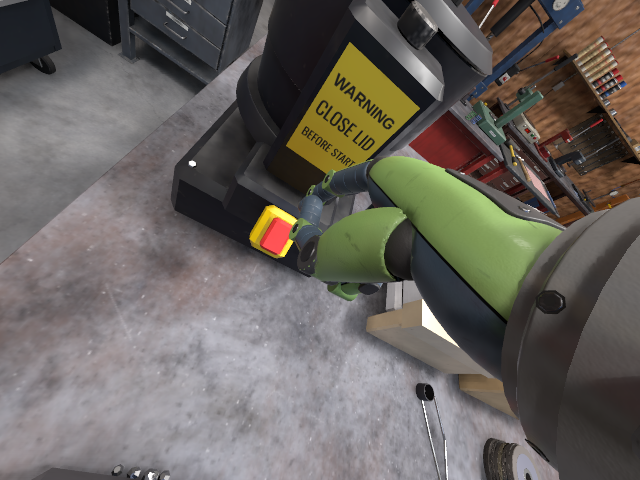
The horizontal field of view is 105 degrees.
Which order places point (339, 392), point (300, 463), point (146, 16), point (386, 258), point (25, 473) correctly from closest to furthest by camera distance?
1. point (386, 258)
2. point (25, 473)
3. point (300, 463)
4. point (339, 392)
5. point (146, 16)

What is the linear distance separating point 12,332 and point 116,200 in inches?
7.84

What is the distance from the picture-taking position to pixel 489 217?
61 millimetres

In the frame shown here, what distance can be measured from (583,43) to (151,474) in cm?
463.0

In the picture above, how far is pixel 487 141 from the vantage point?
5.984ft

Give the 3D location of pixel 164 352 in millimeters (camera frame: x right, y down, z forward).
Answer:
(-216, 156, 337)

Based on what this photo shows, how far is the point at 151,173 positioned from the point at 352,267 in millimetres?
470

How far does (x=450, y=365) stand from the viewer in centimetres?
55.5

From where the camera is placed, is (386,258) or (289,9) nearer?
(386,258)

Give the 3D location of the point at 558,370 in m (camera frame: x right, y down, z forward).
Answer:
(0.037, 0.020, 0.037)

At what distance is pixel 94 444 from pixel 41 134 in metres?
1.467

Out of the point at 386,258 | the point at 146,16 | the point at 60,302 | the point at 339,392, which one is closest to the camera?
the point at 386,258

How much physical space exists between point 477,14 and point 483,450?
3.921m

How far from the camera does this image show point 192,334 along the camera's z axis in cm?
36.3

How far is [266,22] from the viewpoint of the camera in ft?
8.291

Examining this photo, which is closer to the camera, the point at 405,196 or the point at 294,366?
the point at 405,196

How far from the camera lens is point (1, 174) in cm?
96.5

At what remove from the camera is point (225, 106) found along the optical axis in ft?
1.910

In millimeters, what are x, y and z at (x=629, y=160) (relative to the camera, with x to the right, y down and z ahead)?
(4386, -1127, 3444)

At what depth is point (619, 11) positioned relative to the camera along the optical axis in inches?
96.81

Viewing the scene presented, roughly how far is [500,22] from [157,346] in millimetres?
3726

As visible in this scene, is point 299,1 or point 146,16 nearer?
point 299,1

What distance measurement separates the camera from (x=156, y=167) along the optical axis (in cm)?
43.5
